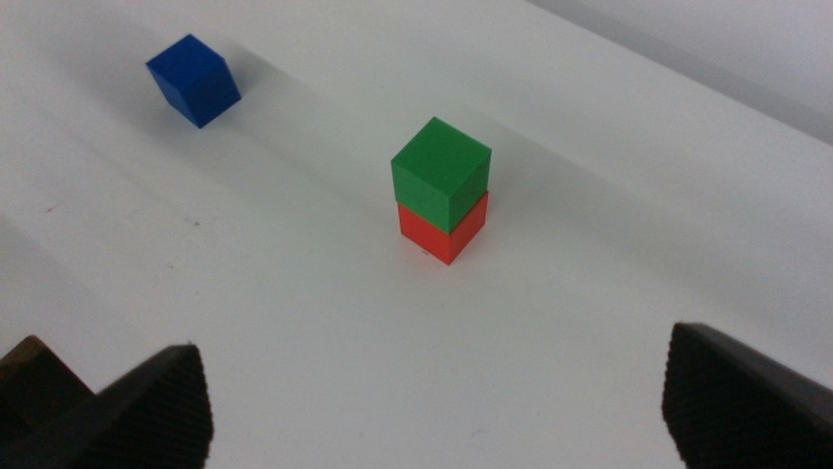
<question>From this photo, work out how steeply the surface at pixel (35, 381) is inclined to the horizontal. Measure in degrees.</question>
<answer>3°</answer>
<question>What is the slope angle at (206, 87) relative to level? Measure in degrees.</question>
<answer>87°</answer>
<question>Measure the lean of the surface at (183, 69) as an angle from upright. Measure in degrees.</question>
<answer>88°</answer>
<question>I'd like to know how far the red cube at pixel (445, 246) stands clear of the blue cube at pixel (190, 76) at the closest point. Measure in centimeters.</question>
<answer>20.2 centimetres</answer>
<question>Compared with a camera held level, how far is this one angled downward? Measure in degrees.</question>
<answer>61°</answer>
